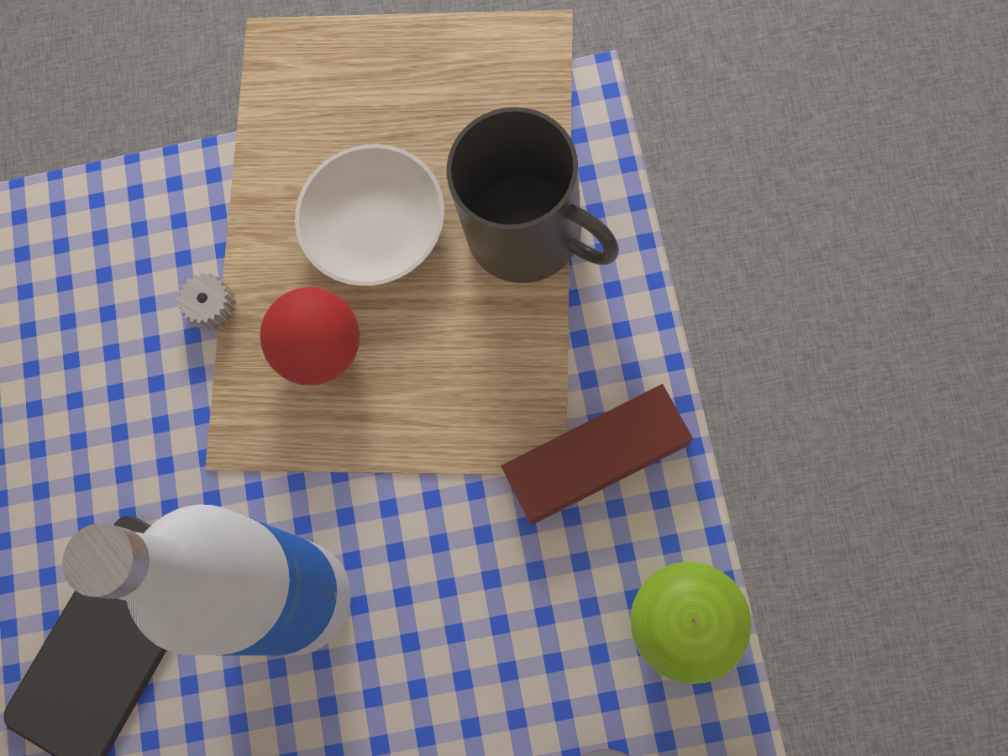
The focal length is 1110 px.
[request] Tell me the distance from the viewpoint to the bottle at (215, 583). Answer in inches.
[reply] About 20.9 inches.
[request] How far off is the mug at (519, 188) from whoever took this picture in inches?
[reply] About 31.4 inches.
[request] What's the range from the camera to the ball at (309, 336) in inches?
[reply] About 28.4 inches.
